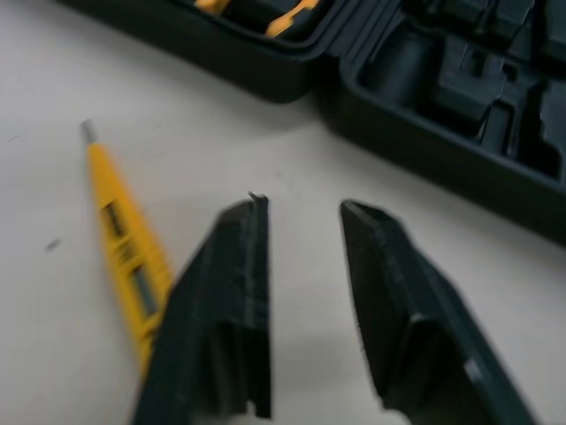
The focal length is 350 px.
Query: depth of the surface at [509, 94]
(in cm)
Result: 16.8 centimeters
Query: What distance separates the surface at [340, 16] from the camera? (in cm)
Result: 16.2 centimeters
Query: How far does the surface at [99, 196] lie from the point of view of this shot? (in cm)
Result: 13.5 centimeters
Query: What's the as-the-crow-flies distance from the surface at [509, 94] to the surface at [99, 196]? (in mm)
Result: 193 millimeters
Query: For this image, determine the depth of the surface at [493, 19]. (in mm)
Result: 188 millimeters
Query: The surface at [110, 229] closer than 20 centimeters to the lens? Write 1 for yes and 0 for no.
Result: 1
